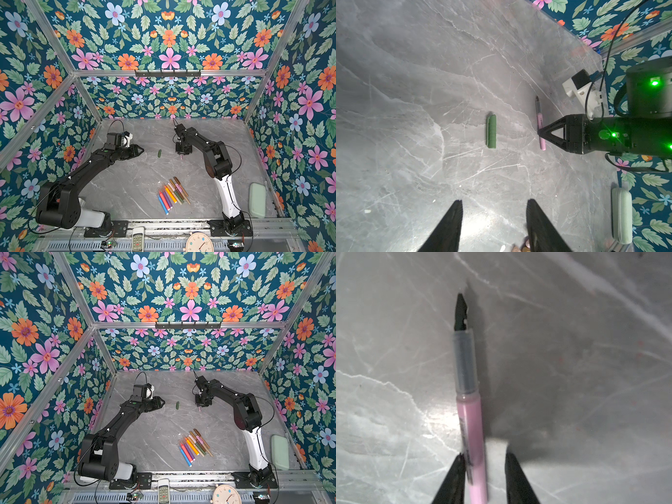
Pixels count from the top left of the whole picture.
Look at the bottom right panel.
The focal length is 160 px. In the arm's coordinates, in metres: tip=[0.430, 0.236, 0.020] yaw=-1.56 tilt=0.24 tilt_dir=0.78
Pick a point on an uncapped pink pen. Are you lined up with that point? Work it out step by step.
Uncapped pink pen: pixel (468, 410)
Where the gripper would land: (482, 462)
Gap right in the image ≈ -0.005 m
Gap up in the image ≈ 0.036 m
Image right, in the arm's axes = (cos(yaw), sin(yaw)) = (cos(-1.56), sin(-1.56)) = (0.011, -1.000)
Image up, in the arm's axes = (-sin(yaw), cos(yaw)) = (1.000, 0.011)
Move = gap right · image right + gap up · image up = -0.005 · (0.011, -1.000) + 0.036 · (1.000, 0.011) = (0.036, 0.005) m
Target = tip + move = (0.430, 0.236) + (0.036, 0.005) = (0.466, 0.241) m
Length of the move = √(0.036² + 0.005²) = 0.036 m
Lined up (within 0.02 m)? 0.036 ≥ 0.02, so no
